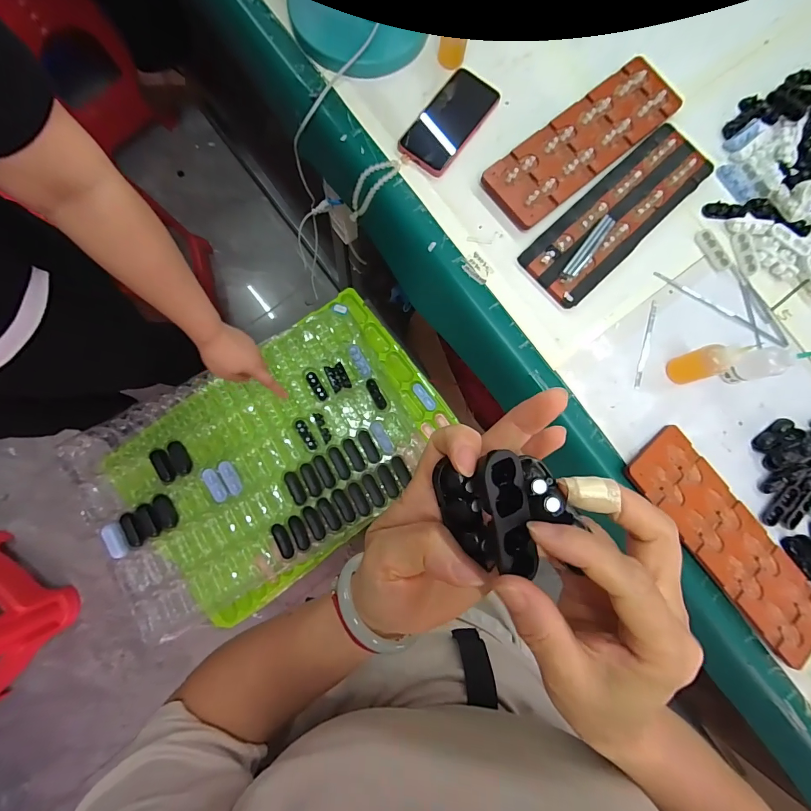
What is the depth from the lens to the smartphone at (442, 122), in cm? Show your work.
Edges: (481, 79), (415, 163)
Real size across the line of sight ≈ 15.1 cm
Apparent size = √((481 − 415)² + (163 − 79)²) = 107 px
Focal length ≈ 390 px
Depth = focal length × real size / apparent size = 390 × 15.1 / 107 = 55.0 cm
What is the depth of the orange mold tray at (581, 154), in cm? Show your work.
Edges: (498, 206), (662, 78)
Real size across the line of sight ≈ 29.5 cm
Apparent size = √((662 − 498)² + (206 − 78)²) = 208 px
Depth = focal length × real size / apparent size = 390 × 29.5 / 208 = 55.3 cm
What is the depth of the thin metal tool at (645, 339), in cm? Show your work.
Edges: (655, 301), (637, 389)
Real size across the line of sight ≈ 12.5 cm
Apparent size = √((655 − 637)² + (389 − 301)²) = 90 px
Depth = focal length × real size / apparent size = 390 × 12.5 / 90 = 54.2 cm
